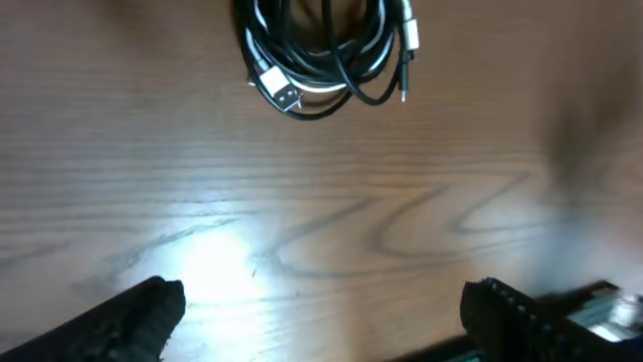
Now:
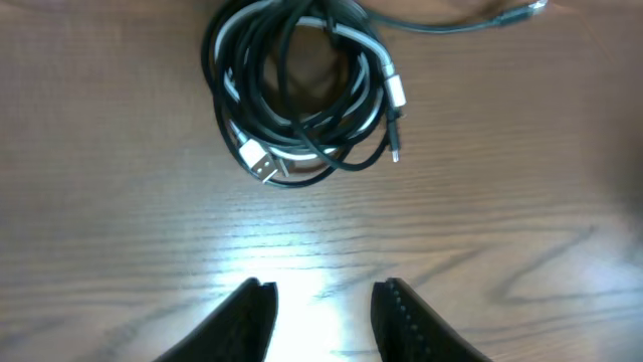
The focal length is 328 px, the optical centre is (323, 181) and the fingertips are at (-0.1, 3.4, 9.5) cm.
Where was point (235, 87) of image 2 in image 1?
[261, 13]
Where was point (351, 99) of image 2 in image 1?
[367, 38]
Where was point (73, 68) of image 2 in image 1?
out of view
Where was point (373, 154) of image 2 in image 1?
[384, 93]
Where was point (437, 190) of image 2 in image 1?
[419, 134]
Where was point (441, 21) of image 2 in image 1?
out of view
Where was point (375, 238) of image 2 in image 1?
[365, 174]
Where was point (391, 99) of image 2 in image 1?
[407, 41]
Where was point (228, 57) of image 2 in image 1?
out of view
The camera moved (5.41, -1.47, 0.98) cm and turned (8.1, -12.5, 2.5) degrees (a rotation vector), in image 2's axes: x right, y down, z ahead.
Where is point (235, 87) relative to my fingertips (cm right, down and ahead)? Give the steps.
In image 1: (261, 13)
Lens distortion: small
Corrected for the turn = (261, 13) rotated by (-8.1, 12.5, -2.5) degrees = (329, 72)
Disparity in x = 329 − 235 = 94 px
Pixels from centre = 329 − 323 = 6 px
Depth = (focal length × move right − pixels from centre × move ahead) ÷ disparity = (328 × 5.41 − 6 × 0.98) ÷ 94 = (1774.48 − 5.88) ÷ 94 = 1768.6 ÷ 94 = 18.8 cm
Right of the camera = (x − centre x) × depth ÷ focal length = (235 − 323) × 18.8 ÷ 328 = -5.0 cm
Down from the camera = (y − centre y) × depth ÷ focal length = (87 − 181) × 18.8 ÷ 328 = -5.4 cm
Offset = (right, down, depth) − fingertips = (-5.0, -5.4, 18.8) − (-0.1, 3.4, 9.5) = (-4.9, -8.8, 9.3) cm
If I closed now, would that point be between the fingertips? no
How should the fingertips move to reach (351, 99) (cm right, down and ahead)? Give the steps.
In image 1: (367, 38)
Lens distortion: small
Corrected for the turn = (367, 38) rotated by (-8.1, 12.5, -2.5) degrees = (434, 81)
Disparity in x = 434 − 351 = 83 px
Pixels from centre = 434 − 323 = 111 px
Depth = (focal length × move right − pixels from centre × move ahead) ÷ disparity = (328 × 5.41 − 111 × 0.98) ÷ 83 = (1774.48 − 108.78) ÷ 83 = 1665.7 ÷ 83 = 20.1 cm
Right of the camera = (x − centre x) × depth ÷ focal length = (351 − 323) × 20.1 ÷ 328 = 1.7 cm
Down from the camera = (y − centre y) × depth ÷ focal length = (99 − 181) × 20.1 ÷ 328 = -5.0 cm
Offset = (right, down, depth) − fingertips = (1.7, -5.0, 20.1) − (-0.1, 3.4, 9.5) = (1.8, -8.4, 10.6) cm
If I closed now, would that point be between the fingertips? no
